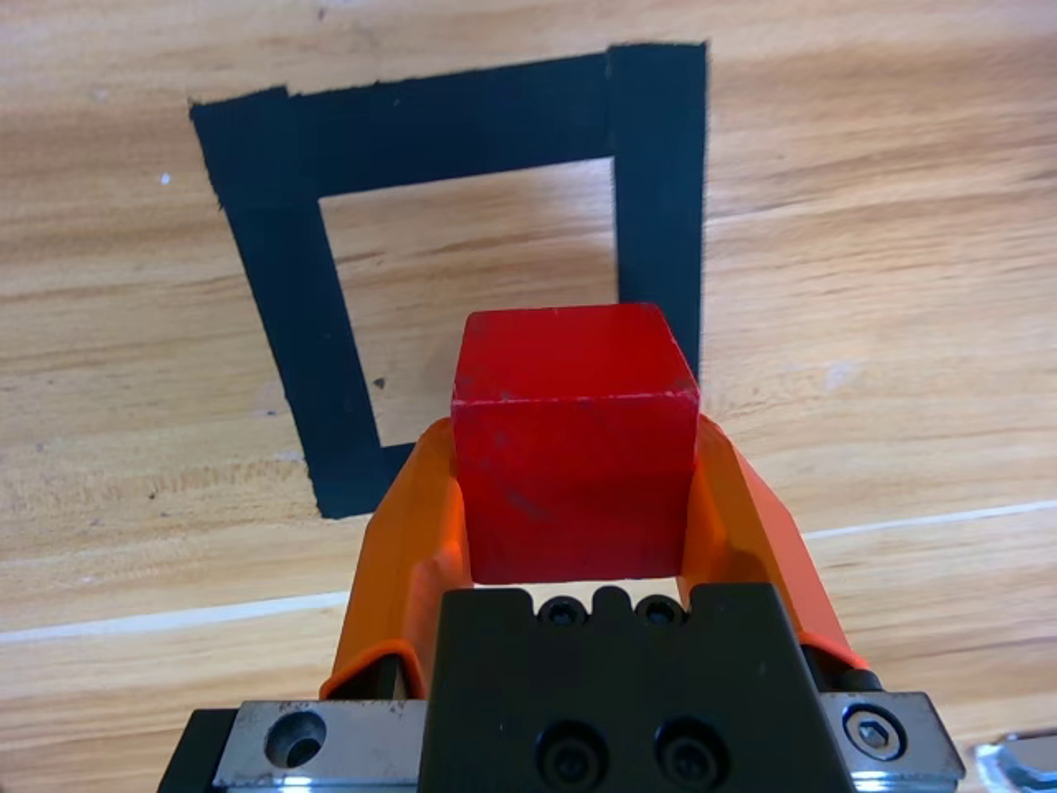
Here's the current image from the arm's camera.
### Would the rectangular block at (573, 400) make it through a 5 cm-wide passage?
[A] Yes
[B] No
[A]

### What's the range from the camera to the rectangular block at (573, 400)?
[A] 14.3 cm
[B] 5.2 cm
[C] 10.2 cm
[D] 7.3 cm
[C]

